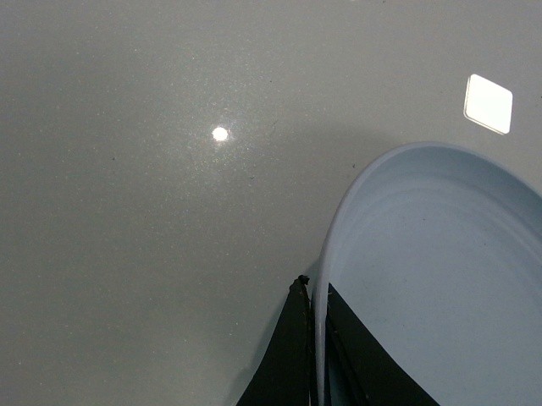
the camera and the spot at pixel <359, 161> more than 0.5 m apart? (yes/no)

No.

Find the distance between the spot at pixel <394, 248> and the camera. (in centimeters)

That's 14.2 cm.

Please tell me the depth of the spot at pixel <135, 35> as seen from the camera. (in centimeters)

I'd estimate 18.1 cm.

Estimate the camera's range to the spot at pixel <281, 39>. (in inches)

Estimated at 8.0 in.

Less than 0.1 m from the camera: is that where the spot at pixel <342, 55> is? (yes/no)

No.

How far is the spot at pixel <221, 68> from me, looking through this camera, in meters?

0.188 m from the camera.

